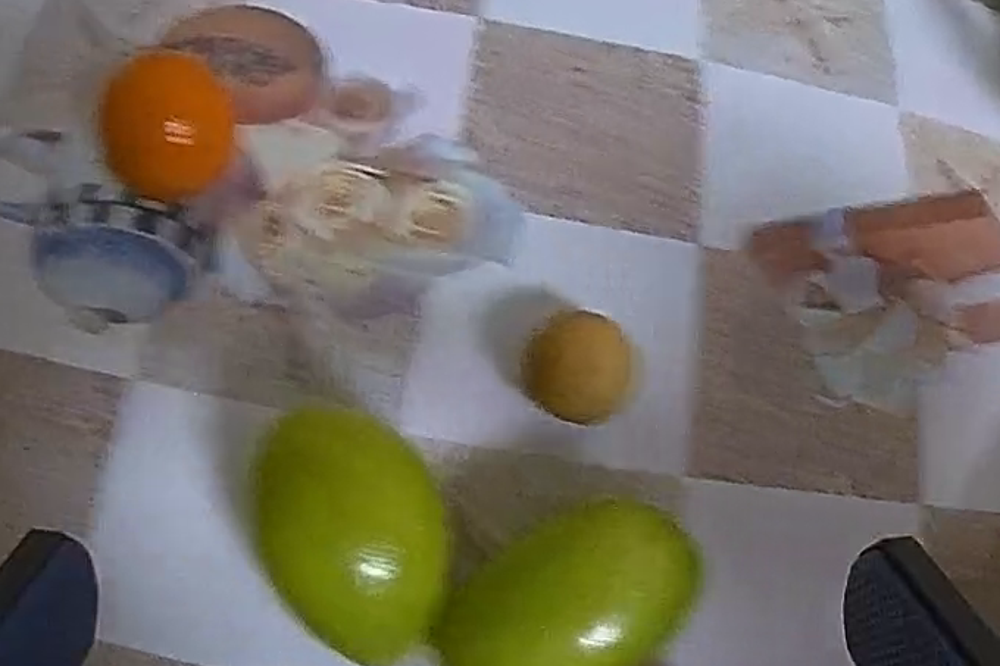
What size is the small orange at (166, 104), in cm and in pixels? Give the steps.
Physical size ≈ 3.5 cm
Edges: (166, 50), (166, 200)
Size in the image = 200 − 50 = 150 px
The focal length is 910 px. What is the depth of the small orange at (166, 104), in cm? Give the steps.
Depth = focal length × physical size ÷ size in the image = 910 × 3.5 ÷ 150 = 21.2 cm
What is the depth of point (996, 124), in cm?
25.8
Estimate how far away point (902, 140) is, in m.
0.250
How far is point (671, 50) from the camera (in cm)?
25.4
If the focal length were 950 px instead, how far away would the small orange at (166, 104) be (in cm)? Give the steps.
Depth = focal length × physical size ÷ size in the image = 950 × 3.5 ÷ 150 = 22.2 cm
